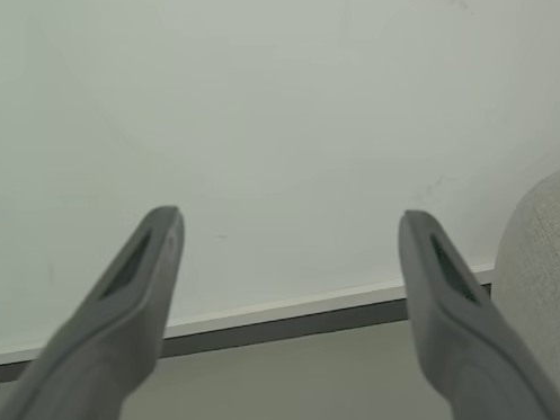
Compute the depth of the surface at (131, 8) in camera coordinates. In centimeters, please. Reply in plain English. -> Looking through the camera, the surface at (131, 8) is about 62.3 cm away.
Distance of the surface at (453, 132) from the lens (centimeters)? Reply in plain English. -> From the look of it, the surface at (453, 132) is 65.2 cm from the camera.
What's the distance from my viewpoint to the surface at (116, 189) (centimeters)? Reply in plain English. -> The distance from the camera to the surface at (116, 189) is 74.8 cm.
Please report the distance between the lens and the surface at (289, 143). In centimeters, please. Reply in plain English. -> The estimated depth of the surface at (289, 143) from the camera is 68.5 cm.
